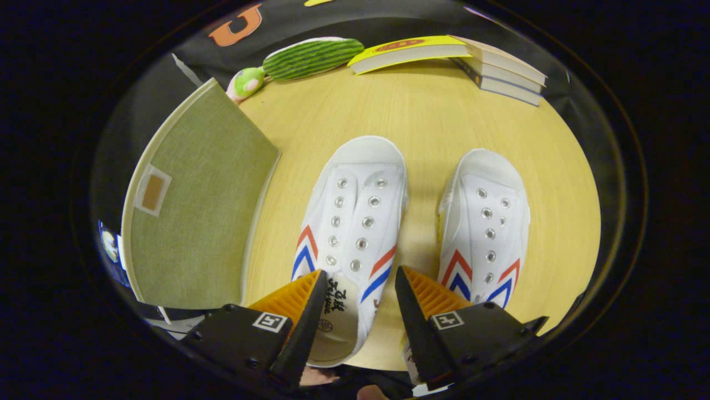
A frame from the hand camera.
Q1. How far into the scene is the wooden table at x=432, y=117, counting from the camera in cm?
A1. 22.2

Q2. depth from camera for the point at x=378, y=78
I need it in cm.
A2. 28.2

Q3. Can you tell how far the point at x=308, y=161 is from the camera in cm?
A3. 23.8

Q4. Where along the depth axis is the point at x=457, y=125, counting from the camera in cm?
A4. 21.0

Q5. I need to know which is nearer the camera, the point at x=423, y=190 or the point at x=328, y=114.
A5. point at x=423, y=190

